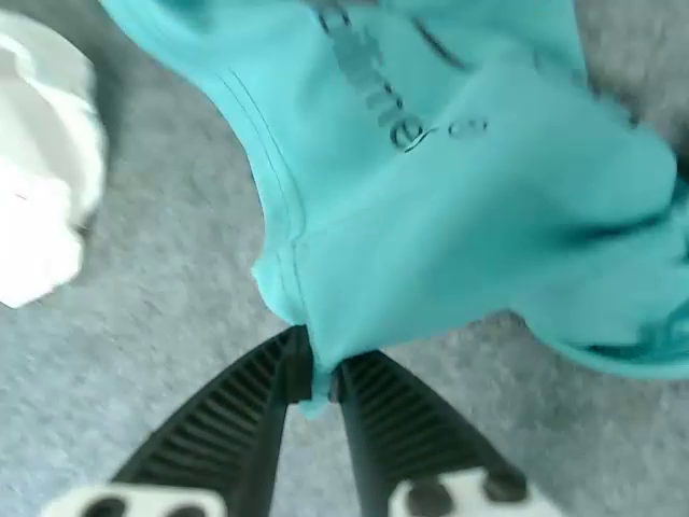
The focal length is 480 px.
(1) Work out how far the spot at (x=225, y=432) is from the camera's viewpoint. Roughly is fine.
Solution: That's 0.09 m.
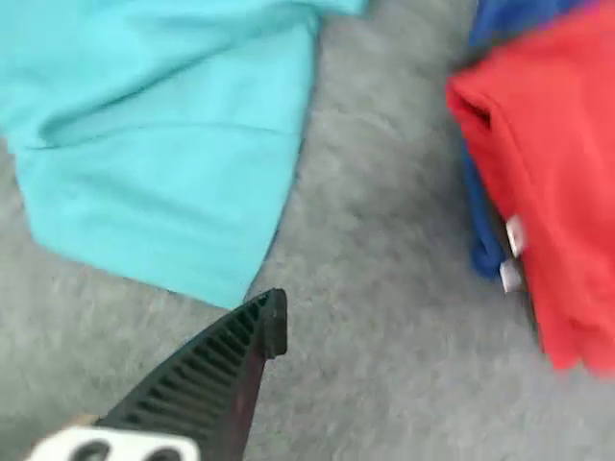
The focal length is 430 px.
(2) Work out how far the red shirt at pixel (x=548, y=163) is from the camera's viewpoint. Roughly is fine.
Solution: That's 0.18 m.
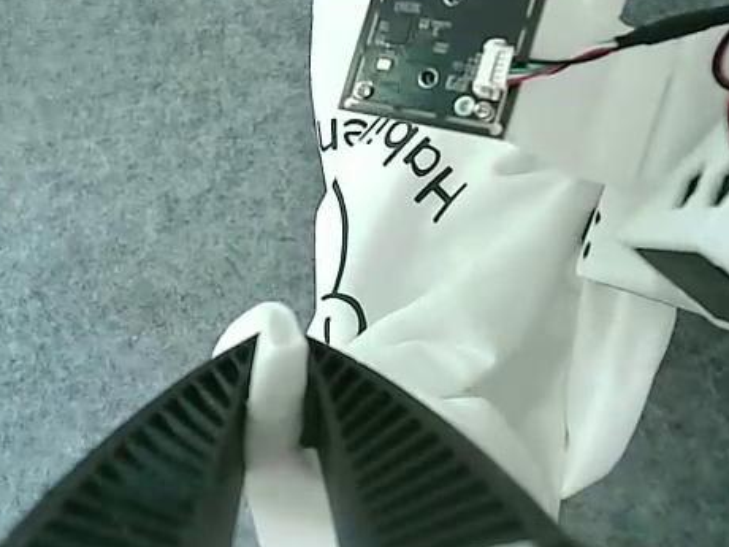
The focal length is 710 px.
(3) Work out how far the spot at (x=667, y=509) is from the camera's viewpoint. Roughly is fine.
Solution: That's 0.27 m.
